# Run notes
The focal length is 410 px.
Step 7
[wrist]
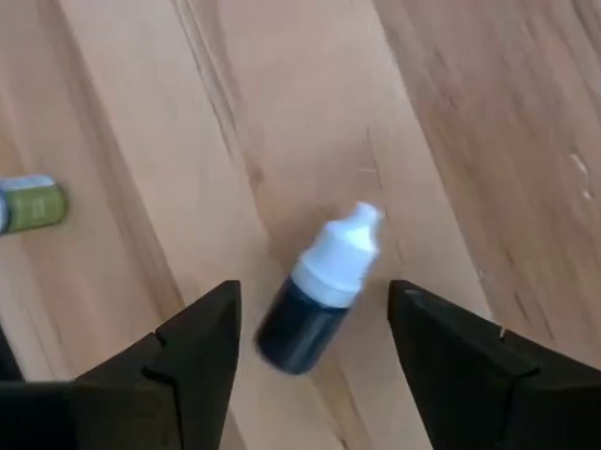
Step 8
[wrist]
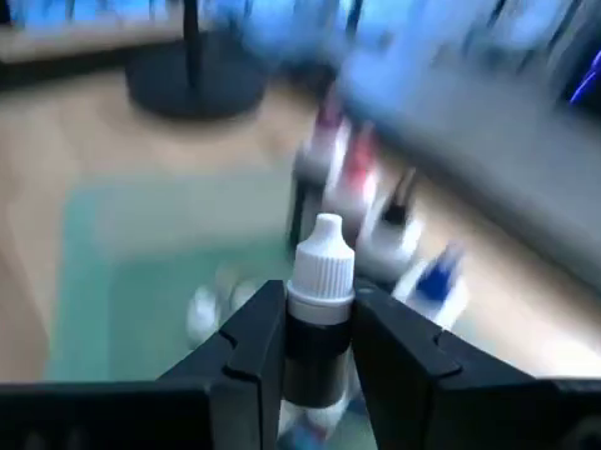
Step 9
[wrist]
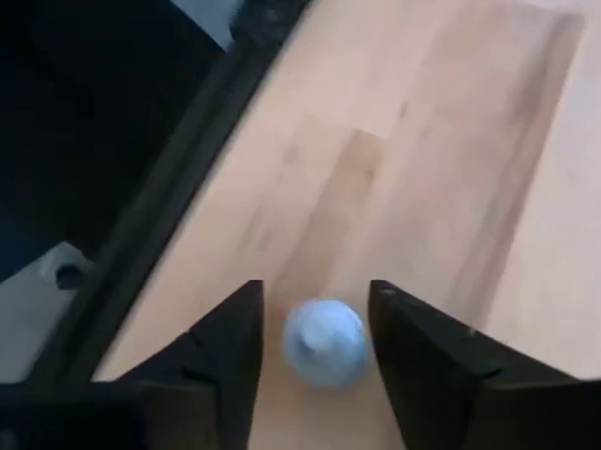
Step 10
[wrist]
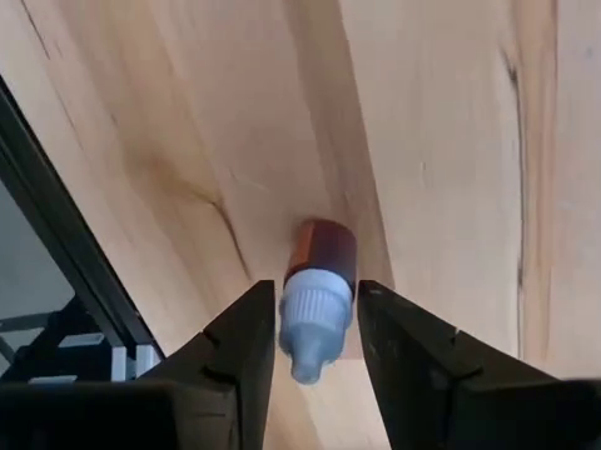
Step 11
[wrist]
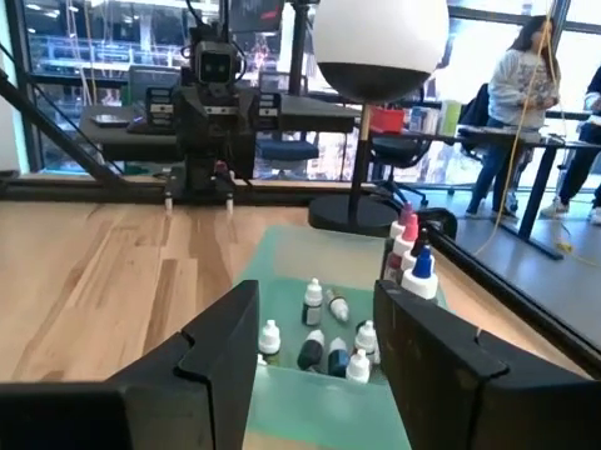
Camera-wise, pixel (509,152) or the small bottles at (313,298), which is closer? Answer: Looking at pixel (509,152) and the small bottles at (313,298), the camera sits closer to the small bottles at (313,298).
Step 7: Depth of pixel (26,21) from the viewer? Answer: The distance between the camera and pixel (26,21) comes out to 5.3 inches.
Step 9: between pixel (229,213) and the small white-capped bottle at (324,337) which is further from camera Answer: Between pixel (229,213) and the small white-capped bottle at (324,337), the one lying at greater depth is pixel (229,213).
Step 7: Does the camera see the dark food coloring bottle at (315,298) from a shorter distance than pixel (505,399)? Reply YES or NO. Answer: NO.
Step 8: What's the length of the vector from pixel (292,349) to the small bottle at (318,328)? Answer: A straight line from pixel (292,349) to the small bottle at (318,328) would be 0.4 inches long.
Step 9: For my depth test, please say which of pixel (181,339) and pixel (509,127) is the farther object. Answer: Of pixel (181,339) and pixel (509,127), the one with the larger depth is pixel (509,127).
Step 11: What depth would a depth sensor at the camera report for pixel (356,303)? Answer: The photo places pixel (356,303) at a depth of 18.4 inches.
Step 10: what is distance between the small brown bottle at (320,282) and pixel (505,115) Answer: The direct distance between the small brown bottle at (320,282) and pixel (505,115) works out to 2.4 inches.
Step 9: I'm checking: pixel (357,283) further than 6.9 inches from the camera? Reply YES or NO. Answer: NO.
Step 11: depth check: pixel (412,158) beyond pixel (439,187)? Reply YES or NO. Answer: NO.
